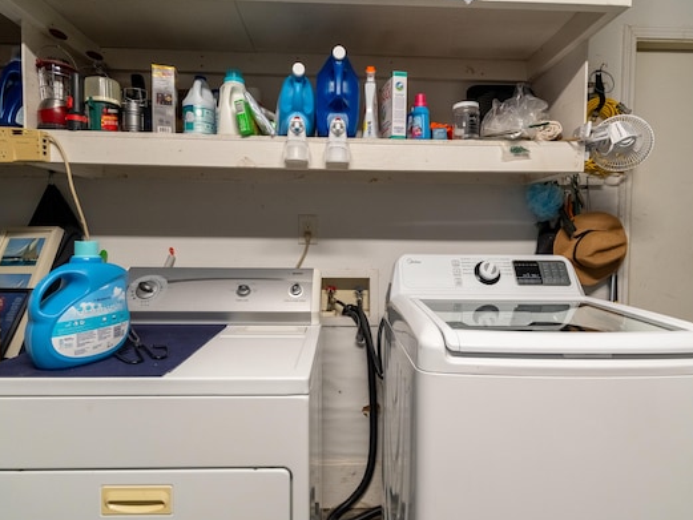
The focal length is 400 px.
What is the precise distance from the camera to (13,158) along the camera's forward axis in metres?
1.12

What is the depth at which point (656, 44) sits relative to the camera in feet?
5.49

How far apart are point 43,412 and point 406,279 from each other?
103 cm

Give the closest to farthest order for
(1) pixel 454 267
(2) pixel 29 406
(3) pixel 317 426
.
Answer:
(2) pixel 29 406
(3) pixel 317 426
(1) pixel 454 267

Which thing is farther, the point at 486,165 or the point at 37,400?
the point at 486,165

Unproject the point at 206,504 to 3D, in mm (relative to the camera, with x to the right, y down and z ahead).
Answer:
(-279, 489, 812)

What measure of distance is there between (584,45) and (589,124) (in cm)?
28

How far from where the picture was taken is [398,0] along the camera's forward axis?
3.40 ft

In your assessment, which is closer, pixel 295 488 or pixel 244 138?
pixel 295 488

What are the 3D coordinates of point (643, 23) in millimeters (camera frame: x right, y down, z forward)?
(1234, -985, 1638)

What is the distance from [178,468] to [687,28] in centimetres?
239

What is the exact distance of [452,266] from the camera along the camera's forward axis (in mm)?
1422

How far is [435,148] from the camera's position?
1.21 meters

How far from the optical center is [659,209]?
1.73m

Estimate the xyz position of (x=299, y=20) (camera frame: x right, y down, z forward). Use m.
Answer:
(-0.15, -0.78, 1.29)

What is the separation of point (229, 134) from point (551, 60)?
113cm

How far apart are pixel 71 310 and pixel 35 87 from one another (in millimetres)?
782

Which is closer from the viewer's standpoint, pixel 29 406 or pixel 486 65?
pixel 29 406

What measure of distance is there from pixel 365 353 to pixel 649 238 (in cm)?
134

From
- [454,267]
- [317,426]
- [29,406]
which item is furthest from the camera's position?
[454,267]

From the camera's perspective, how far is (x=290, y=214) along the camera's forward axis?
1605mm

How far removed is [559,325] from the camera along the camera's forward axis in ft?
3.50

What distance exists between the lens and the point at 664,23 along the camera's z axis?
1.64 m
